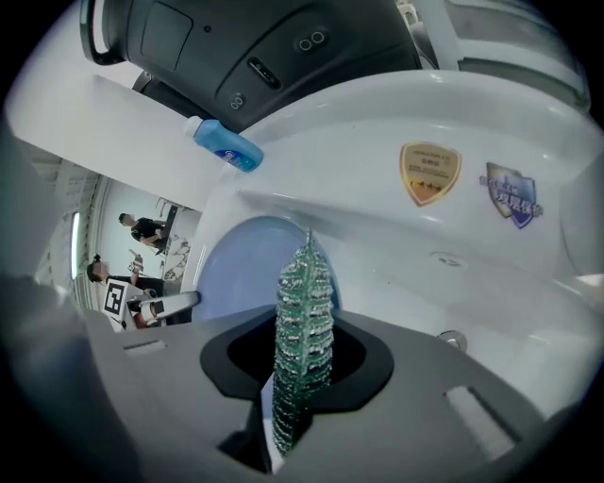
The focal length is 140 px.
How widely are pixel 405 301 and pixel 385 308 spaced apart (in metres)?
0.024

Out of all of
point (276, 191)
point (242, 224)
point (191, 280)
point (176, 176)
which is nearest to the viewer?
point (276, 191)

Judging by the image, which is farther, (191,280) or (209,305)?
(191,280)

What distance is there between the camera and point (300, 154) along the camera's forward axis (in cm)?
13.4

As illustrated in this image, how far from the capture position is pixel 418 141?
0.066 metres

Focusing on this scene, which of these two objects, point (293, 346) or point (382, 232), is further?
point (382, 232)

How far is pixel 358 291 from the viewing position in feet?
0.519

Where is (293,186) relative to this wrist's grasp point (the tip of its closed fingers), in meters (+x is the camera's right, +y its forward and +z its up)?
(-0.003, 0.028, 0.102)

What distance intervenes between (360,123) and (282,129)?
103 mm

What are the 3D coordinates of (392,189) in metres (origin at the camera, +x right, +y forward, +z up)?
(0.055, 0.078, 0.030)

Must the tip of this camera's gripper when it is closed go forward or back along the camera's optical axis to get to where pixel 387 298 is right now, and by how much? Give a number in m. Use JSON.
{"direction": "forward", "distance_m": 0.033}

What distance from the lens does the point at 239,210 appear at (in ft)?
0.774

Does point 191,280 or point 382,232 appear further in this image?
point 191,280

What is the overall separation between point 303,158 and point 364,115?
0.068m

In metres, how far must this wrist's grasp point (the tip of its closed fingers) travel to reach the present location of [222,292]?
0.163

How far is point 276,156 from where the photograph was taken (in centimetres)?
16.1

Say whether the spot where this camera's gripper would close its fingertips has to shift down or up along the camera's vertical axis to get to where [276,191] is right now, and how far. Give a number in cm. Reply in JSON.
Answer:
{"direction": "up", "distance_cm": 10.2}

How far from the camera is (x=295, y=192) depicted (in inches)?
5.16

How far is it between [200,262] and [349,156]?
0.289 metres

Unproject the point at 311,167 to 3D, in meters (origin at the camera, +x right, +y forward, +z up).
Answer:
(0.008, 0.122, 0.063)

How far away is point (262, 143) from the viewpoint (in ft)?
0.625

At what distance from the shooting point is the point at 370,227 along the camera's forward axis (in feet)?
0.322

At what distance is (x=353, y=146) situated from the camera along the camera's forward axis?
9.7 cm

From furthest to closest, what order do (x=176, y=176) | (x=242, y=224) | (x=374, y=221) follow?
(x=176, y=176) → (x=242, y=224) → (x=374, y=221)

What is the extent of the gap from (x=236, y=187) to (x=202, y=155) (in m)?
0.274

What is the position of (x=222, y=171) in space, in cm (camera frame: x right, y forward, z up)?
(-16.3, 24.9, 13.2)

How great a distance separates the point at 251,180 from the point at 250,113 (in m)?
0.269
